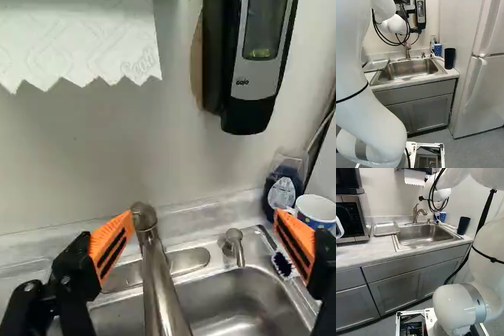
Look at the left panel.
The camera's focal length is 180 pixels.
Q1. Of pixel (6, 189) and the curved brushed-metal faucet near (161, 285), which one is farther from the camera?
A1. Pixel (6, 189), I'd say.

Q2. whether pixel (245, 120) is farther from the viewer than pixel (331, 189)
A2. Nope

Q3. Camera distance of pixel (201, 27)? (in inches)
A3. Its depth is about 11.5 inches.

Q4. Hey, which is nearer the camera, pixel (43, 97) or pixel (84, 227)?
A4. That would be pixel (43, 97).

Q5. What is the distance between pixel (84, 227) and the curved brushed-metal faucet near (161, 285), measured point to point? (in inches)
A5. About 12.6 inches.

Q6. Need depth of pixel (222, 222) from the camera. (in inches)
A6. I'd estimate 19.7 inches.

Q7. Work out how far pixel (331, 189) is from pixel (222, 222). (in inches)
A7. They're about 11.3 inches apart.

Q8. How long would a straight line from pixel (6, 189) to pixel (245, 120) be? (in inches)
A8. Just about 18.9 inches.

